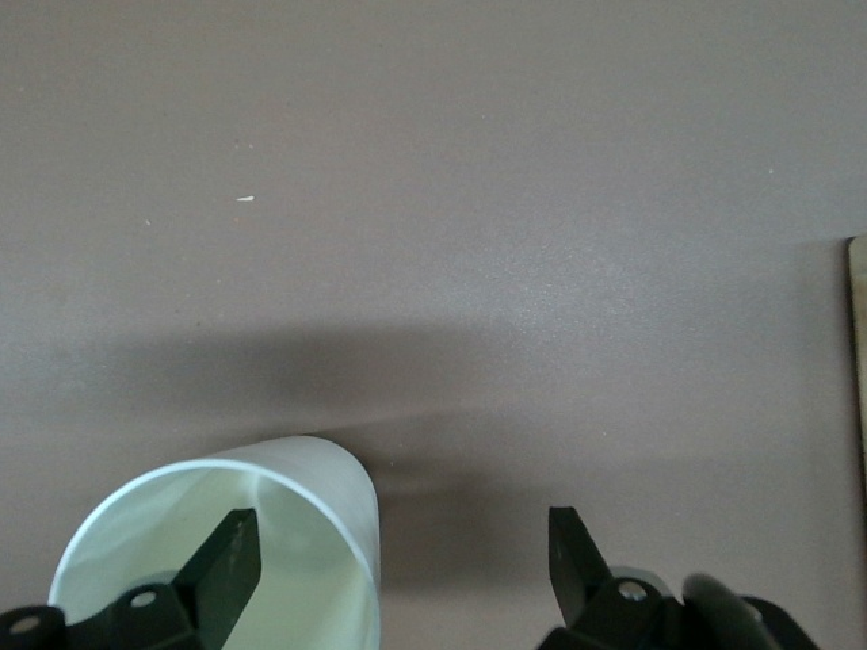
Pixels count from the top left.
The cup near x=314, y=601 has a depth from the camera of 0.196 metres.
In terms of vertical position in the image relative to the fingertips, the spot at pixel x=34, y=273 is further up.
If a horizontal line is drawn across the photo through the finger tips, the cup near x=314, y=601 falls below it.
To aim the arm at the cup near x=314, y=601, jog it 0.035 metres to the left and 0.047 metres down.
